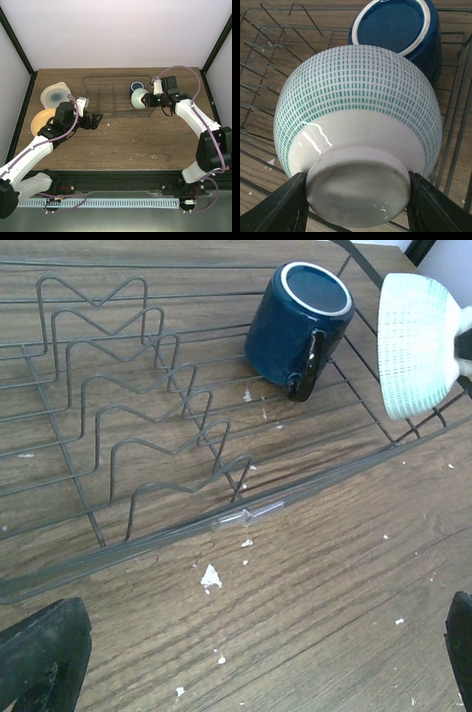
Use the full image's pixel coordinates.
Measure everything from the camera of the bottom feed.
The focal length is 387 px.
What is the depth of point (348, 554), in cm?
34.6
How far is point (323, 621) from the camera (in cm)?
30.4
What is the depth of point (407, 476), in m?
0.423
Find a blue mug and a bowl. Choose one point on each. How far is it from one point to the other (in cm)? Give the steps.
Blue mug: at (293, 324), depth ≈ 34.1 cm
Bowl: at (418, 343), depth ≈ 26.2 cm
Offset in the image plane ≈ 9.2 cm
Depth offset = 34.1 - 26.2 = 7.9 cm
Total distance = sqrt(offset in the image plane^2 + depth offset^2) = sqrt(9.2^2 + 7.9^2) = 12.1 cm
